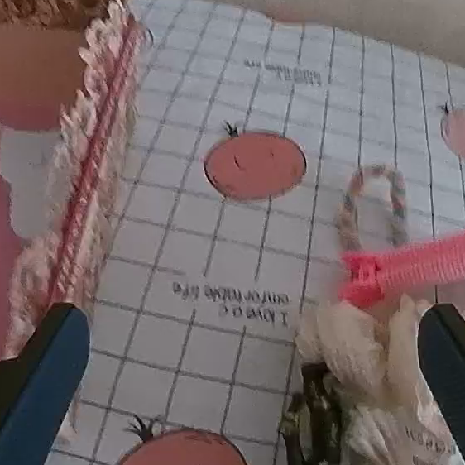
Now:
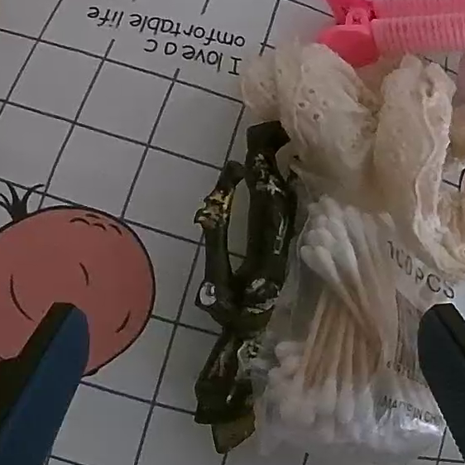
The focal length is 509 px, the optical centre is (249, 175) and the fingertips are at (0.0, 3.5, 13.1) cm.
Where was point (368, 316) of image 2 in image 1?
out of view
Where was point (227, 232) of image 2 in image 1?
[299, 437]
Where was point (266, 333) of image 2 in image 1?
out of view
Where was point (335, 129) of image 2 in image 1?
[361, 363]
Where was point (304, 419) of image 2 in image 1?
out of view
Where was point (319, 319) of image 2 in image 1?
out of view
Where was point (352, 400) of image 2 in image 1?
out of view
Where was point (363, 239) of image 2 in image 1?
[387, 427]
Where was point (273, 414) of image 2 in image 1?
out of view
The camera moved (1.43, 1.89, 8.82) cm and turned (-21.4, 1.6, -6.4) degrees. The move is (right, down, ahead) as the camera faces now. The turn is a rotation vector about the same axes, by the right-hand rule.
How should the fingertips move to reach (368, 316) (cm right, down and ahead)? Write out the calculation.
Same point in image 1: out of view, so can't triangulate
Estimated depth ≈ 13.5 cm
Right of the camera ≈ 3.3 cm
Down from the camera ≈ 3.9 cm
From the fingertips = (right, down, depth) − fingertips = (3.3, 3.9, 13.5) − (0.0, 3.5, 13.1) = (3.3, 0.4, 0.4) cm
Would the fingertips close on that exact spot? maybe
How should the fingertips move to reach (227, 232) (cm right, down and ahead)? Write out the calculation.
Same point in image 1: (299, 437)
Lens distortion: too large to triangulate
Estimated depth ≈ 15.4 cm
Right of the camera = (x − centre x) × depth / focal length = (227 − 249) × 15.4 / 509 = -0.7 cm
Down from the camera = (y − centre y) × depth / focal length = (232 − 175) × 15.4 / 509 = 1.7 cm
From the fingertips = (right, down, depth) − fingertips = (-0.7, 1.7, 15.4) − (0.0, 3.5, 13.1) = (-0.7, -1.8, 2.3) cm
Would the fingertips close on that exact spot? no
